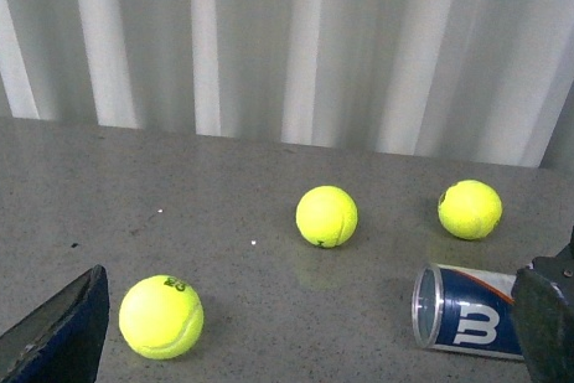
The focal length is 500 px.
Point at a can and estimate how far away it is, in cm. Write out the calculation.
Location: (461, 310)
Endpoints: (463, 353), (474, 269)
Size in the image = √((474 - 463)² + (353 - 269)²) = 85 px
True size ≈ 6.9 cm
Depth = focal length · true size / size in the image = 500 · 6.9 / 85 = 40.6 cm
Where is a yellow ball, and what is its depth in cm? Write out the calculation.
Location: (160, 314)
Endpoints: (119, 317), (203, 317)
Size in the image = 203 - 119 = 84 px
True size ≈ 6.5 cm
Depth = focal length · true size / size in the image = 500 · 6.5 / 84 = 38.7 cm
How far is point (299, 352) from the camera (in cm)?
41.9
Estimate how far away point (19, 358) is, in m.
0.071
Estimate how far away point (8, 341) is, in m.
0.075
